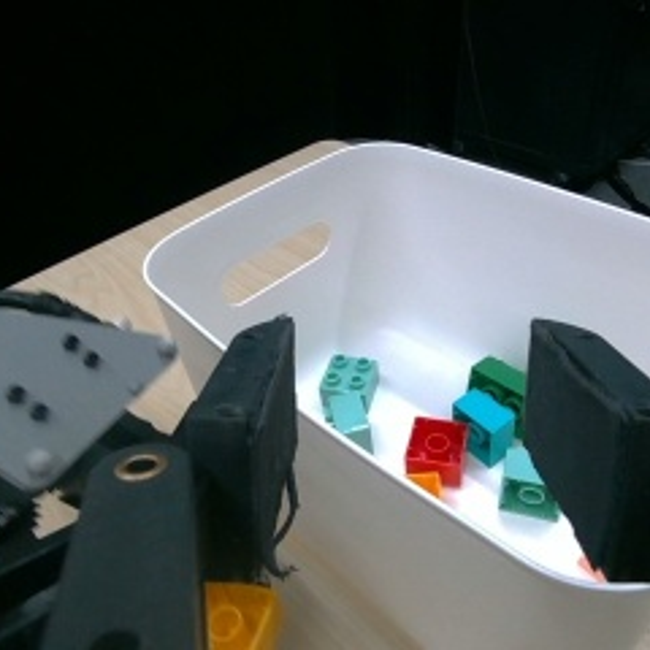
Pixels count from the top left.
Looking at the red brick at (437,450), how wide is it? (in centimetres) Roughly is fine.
Something like 3 cm.
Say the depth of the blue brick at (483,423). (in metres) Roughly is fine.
It's about 0.33 m away.
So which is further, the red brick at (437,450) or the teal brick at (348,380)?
Looks like the teal brick.
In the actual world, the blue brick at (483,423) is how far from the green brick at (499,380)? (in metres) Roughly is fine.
Close to 0.03 m.
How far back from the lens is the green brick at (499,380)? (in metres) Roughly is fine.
I'd estimate 0.35 m.
